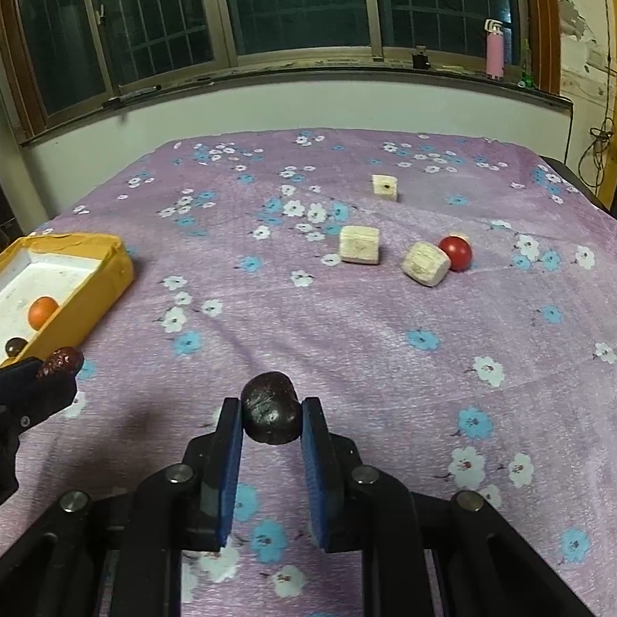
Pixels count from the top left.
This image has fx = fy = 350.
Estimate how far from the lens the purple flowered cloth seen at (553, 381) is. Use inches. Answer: 6.6 in
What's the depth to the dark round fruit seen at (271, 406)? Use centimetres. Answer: 10.7 cm
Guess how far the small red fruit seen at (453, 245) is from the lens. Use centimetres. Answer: 24.5 cm
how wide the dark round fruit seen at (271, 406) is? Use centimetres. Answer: 1.9 cm
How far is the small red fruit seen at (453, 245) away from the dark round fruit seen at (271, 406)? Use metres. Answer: 0.219 m
